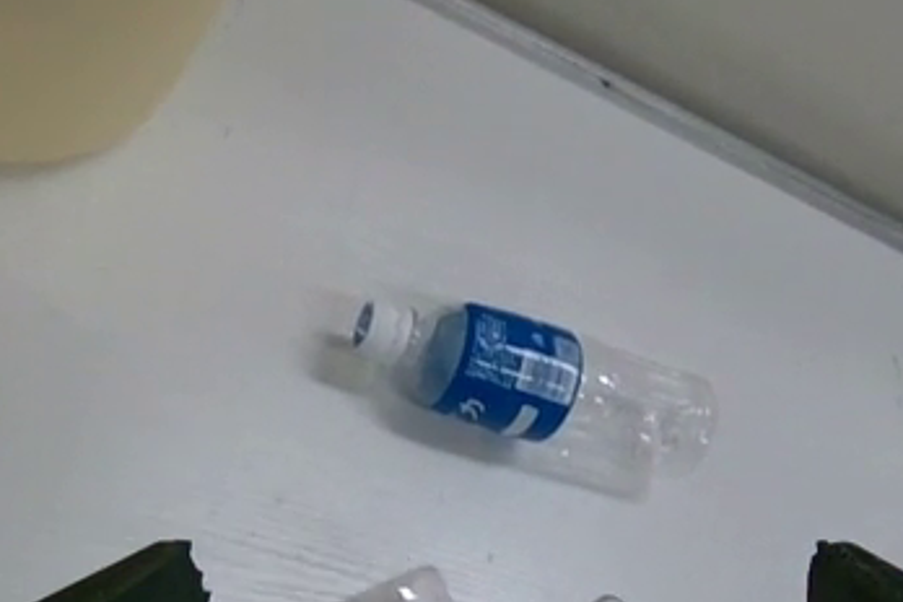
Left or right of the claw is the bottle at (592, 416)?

right

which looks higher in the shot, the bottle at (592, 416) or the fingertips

the bottle at (592, 416)

